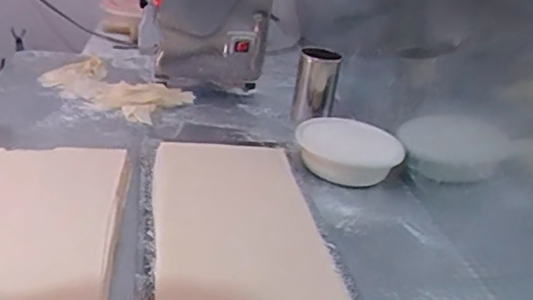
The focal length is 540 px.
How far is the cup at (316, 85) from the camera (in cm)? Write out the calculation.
Opposite edges: (313, 46), (298, 123)
Physical size ≈ 16.2 cm
Size in pixels = √((313 - 298)² + (123 - 46)²) = 78 px
Depth = focal length × physical size / size in pixels = 540 × 16.2 / 78 = 112.2 cm
